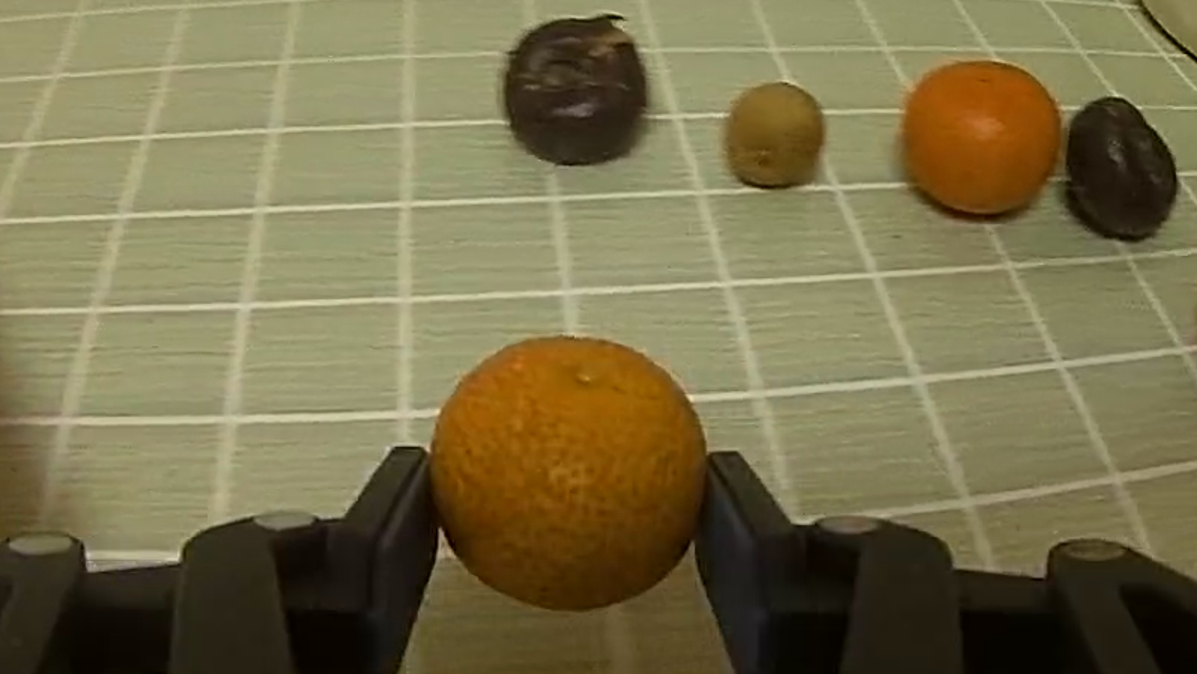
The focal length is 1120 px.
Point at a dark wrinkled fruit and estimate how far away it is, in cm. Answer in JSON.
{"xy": [578, 89], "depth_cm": 28.7}
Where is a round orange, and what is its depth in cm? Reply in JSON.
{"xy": [569, 455], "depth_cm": 13.4}
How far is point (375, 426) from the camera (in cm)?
22.6
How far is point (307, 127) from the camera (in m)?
0.304
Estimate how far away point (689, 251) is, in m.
0.271
